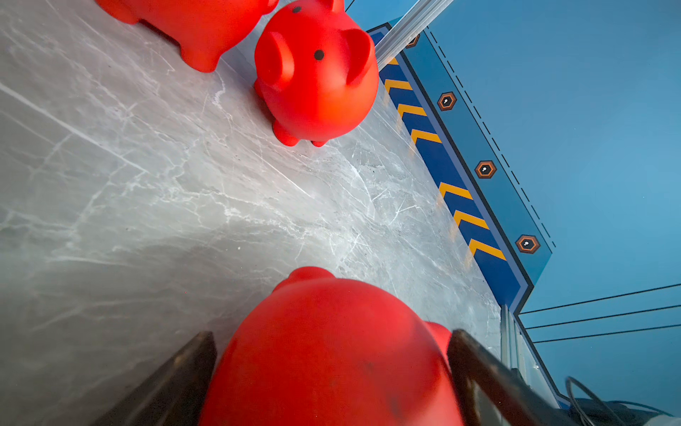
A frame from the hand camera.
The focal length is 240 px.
Input: Depth reading at pixel 210,364? Report lengths in millimetres.
Output: 91 mm
Input: Determine the distance from pixel 346,239 to pixel 464,283. Report lengths in millimetres.
Output: 318 mm
Input: Let me know the depth of pixel 346,239. Report lengths in millimetres.
Output: 225 mm
Input: Depth of pixel 108,198 from the viewer? Report lengths in millimetres.
Output: 108 mm
Input: What's the difference between how far pixel 572,375 is and how far pixel 464,283 is from the camera? Report lengths in millimetres.
Output: 144 mm
Input: Checking: how far is pixel 160,102 from my camera right now? Report lengths in millimetres.
Output: 143 mm
Input: Report the depth value at pixel 239,403. Report lengths in millimetres.
Output: 65 mm
Input: Can you measure pixel 210,364 to pixel 572,375? Report lengths in millimetres.
Output: 850 mm
